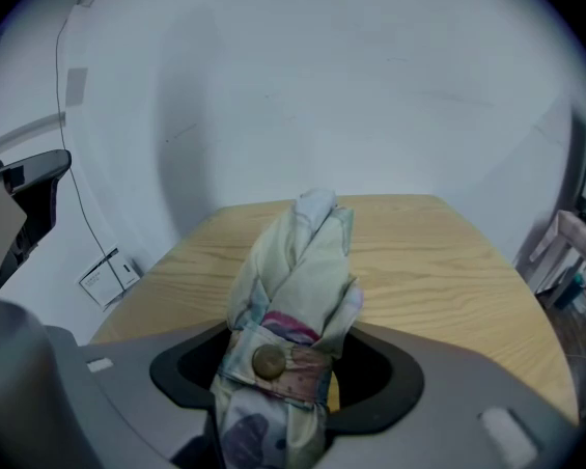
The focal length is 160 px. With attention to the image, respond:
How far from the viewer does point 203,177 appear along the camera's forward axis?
415 mm

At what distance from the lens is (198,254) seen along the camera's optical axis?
0.251 m

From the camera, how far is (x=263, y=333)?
0.187ft

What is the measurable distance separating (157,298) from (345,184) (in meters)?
0.433

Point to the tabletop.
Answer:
[447,252]

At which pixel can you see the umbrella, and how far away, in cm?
(298, 294), 6.6 cm

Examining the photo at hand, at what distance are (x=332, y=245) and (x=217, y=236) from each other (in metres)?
0.278

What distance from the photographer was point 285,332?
0.058m

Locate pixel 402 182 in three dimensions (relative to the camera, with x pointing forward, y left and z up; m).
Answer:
(0.322, -0.259, 0.126)

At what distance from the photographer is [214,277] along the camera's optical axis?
0.196 metres

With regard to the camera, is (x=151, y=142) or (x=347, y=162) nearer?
(x=347, y=162)

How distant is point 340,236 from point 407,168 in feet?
1.158

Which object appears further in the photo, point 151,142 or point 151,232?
point 151,232

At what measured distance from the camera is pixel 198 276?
201mm

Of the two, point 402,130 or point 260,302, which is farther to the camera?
point 402,130

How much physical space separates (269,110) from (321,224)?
0.346 metres

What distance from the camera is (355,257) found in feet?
0.632

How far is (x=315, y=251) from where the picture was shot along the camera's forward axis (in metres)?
0.081

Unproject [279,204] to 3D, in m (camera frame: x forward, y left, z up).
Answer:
(0.384, 0.033, 0.074)
